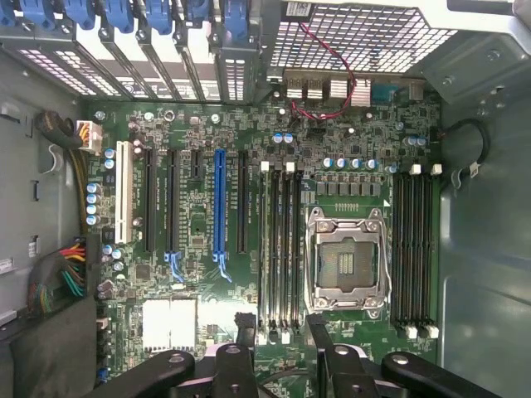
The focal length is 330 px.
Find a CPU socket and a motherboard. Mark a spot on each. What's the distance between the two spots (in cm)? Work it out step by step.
CPU socket: at (345, 260), depth ≈ 30.1 cm
Motherboard: at (266, 211), depth ≈ 29.5 cm
Offset across the image ≈ 8.6 cm
Depth offset = 30.1 - 29.5 = 0.6 cm
Distance = √(offset across the image² + depth offset²) = √(8.6² + 0.6²) = 8.6 cm
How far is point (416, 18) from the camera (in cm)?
18.6
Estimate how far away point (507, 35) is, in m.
0.174
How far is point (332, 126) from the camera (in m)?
0.303
